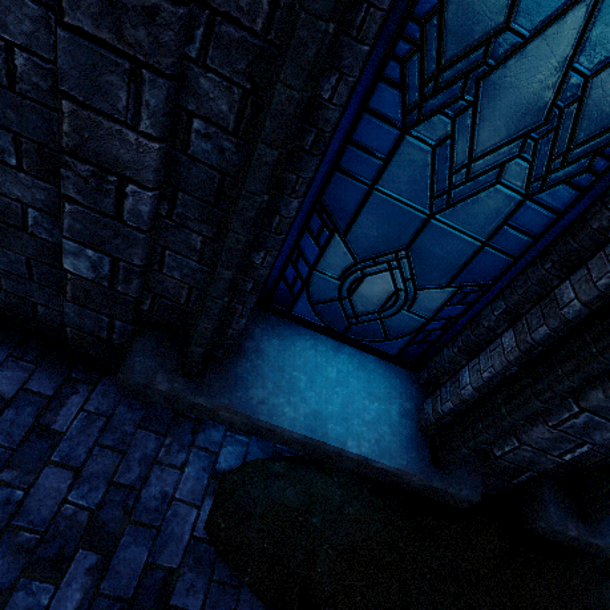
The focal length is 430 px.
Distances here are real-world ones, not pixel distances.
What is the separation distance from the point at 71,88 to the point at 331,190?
1218 mm

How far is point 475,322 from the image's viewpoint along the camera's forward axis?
107 inches

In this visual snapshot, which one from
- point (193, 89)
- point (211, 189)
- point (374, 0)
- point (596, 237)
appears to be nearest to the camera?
point (374, 0)

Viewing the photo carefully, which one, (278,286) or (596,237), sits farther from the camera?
(278,286)

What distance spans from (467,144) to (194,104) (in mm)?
1237

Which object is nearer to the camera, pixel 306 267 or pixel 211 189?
pixel 211 189

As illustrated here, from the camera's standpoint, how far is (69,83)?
1710 mm

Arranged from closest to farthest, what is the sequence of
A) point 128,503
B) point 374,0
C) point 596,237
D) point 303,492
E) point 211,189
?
point 374,0, point 211,189, point 596,237, point 128,503, point 303,492

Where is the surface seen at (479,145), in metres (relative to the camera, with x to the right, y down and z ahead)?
(0.83, -0.75, 2.05)

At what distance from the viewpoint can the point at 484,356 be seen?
8.22 feet

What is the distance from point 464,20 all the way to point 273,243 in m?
1.18

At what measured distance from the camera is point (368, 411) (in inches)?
111

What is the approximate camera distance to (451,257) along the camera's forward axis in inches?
97.0

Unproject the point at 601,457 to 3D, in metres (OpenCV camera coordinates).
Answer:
(2.08, 1.07, 2.85)

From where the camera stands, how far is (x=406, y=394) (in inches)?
119

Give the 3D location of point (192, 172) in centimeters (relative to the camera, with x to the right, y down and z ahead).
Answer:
(-49, -58, 194)

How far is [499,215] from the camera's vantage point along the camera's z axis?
2253 mm

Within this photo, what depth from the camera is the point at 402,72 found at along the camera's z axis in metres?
1.91

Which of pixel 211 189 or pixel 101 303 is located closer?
pixel 211 189

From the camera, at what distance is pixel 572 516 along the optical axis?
2933mm

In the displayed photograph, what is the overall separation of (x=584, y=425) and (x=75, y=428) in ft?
10.5

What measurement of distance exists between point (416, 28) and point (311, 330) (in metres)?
1.85

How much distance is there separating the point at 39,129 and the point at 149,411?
1.80 m
